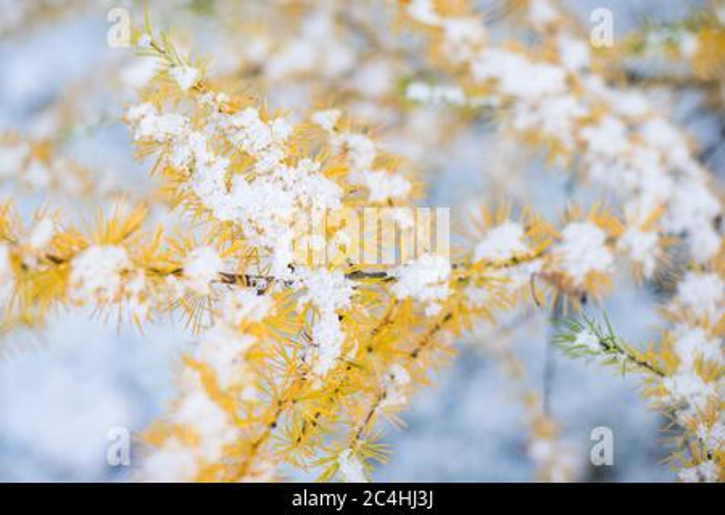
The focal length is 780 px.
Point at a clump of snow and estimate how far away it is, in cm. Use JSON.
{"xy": [584, 251], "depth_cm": 30.5}
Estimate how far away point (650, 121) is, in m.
0.393
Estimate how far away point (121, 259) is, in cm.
24.2
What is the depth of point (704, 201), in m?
0.365
